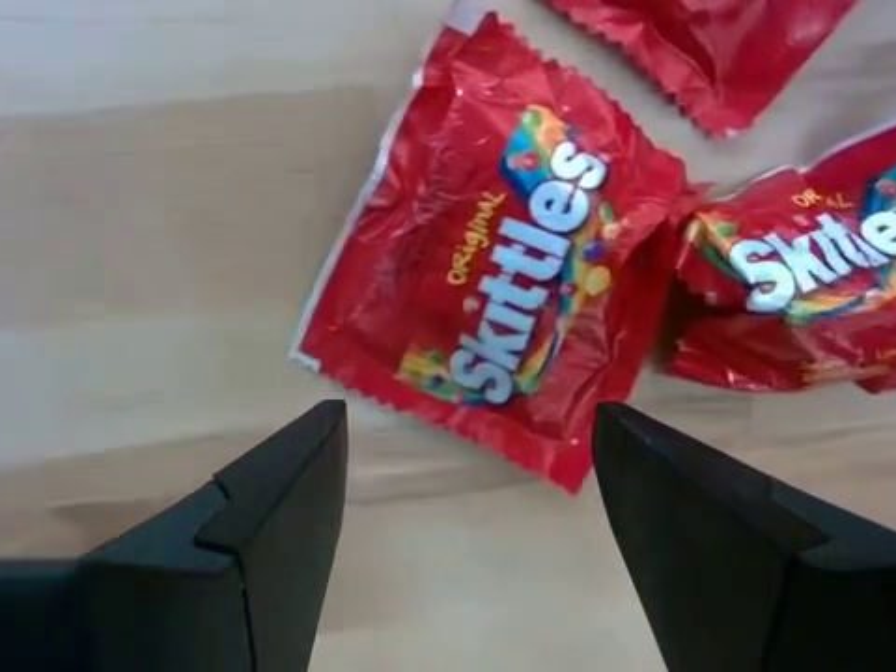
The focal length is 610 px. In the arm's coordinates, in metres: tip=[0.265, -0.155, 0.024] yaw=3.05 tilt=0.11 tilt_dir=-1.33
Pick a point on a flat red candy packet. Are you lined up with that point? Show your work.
Flat red candy packet: pixel (490, 280)
Going straight down, the gripper lands at: (482, 388)
Gap right in the picture ≈ 0.001 m
Gap up in the picture ≈ 0.024 m
Picture right, in the arm's axes = (cos(yaw), sin(yaw)) = (cos(3.05), sin(3.05)) = (-0.996, 0.091)
Picture up, in the arm's axes = (-sin(yaw), cos(yaw)) = (-0.091, -0.996)
Move = gap right · picture right + gap up · picture up = 0.001 · (-0.996, 0.091) + 0.024 · (-0.091, -0.996) = (-0.003, -0.024) m
New position = tip + move = (0.265, -0.155) + (-0.003, -0.024) = (0.262, -0.179) m
Length of the move = √((-0.003)² + (-0.024)²) = 0.024 m
Lined up (within 0.02 m)? 0.024 ≥ 0.02, so no
